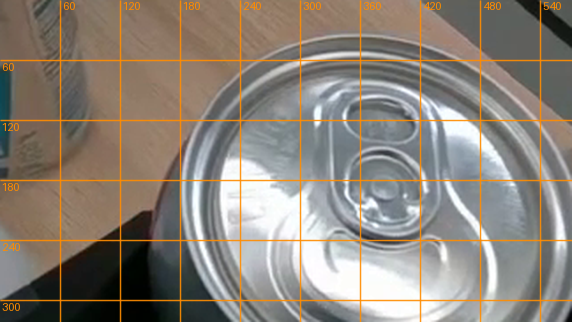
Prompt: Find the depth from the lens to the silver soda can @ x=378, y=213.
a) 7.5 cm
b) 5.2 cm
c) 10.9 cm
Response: a

